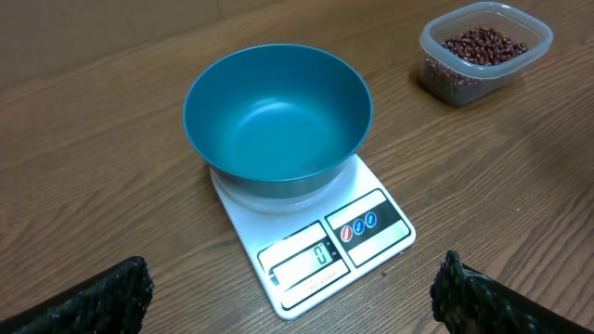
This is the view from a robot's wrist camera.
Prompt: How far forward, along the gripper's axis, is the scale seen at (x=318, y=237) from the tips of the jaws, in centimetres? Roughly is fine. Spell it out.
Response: Sixteen centimetres

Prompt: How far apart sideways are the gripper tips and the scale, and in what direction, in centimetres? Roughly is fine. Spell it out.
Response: Two centimetres right

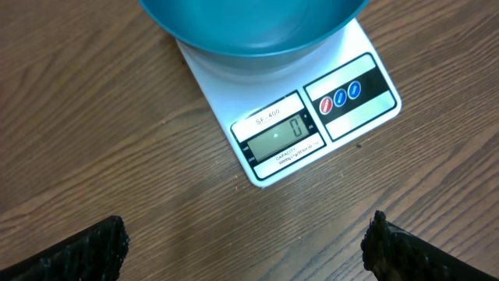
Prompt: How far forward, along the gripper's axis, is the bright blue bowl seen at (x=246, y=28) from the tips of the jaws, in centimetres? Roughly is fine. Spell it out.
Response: Seventeen centimetres

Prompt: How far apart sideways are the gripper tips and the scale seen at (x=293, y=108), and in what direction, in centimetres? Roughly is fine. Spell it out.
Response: Four centimetres right

